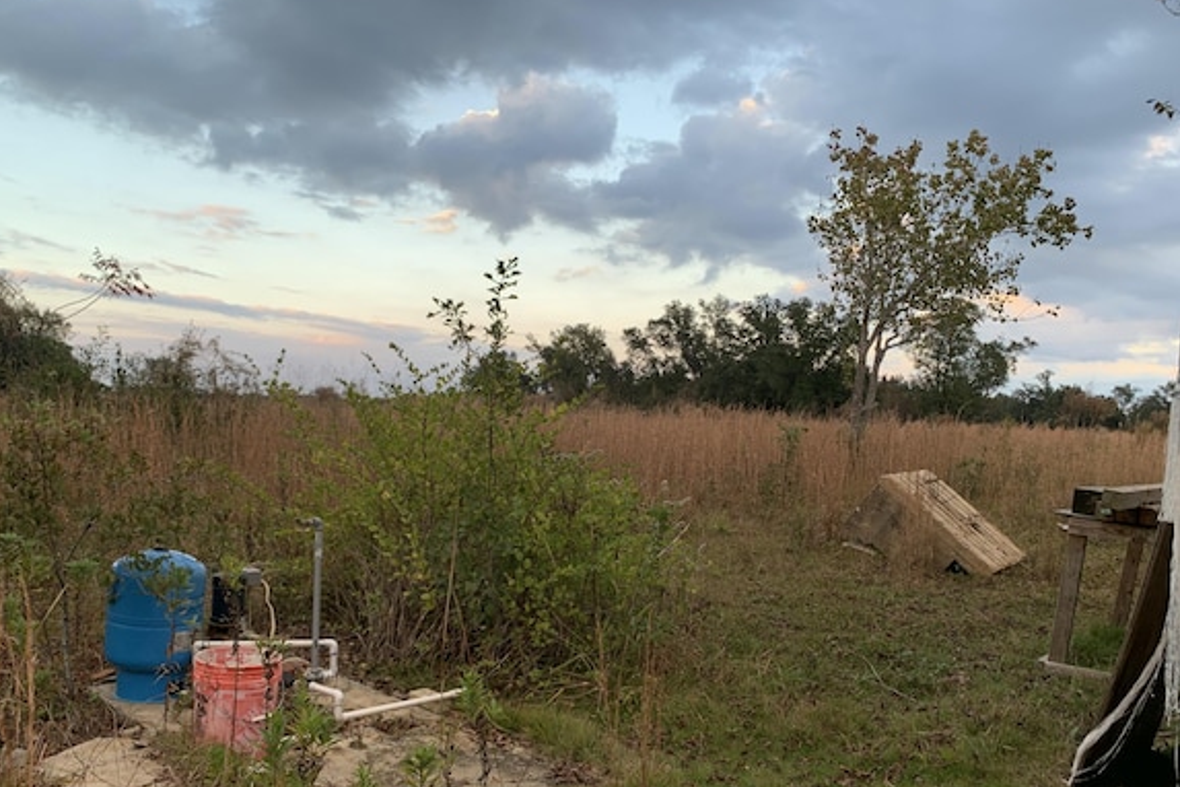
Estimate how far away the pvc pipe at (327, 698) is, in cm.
344.6
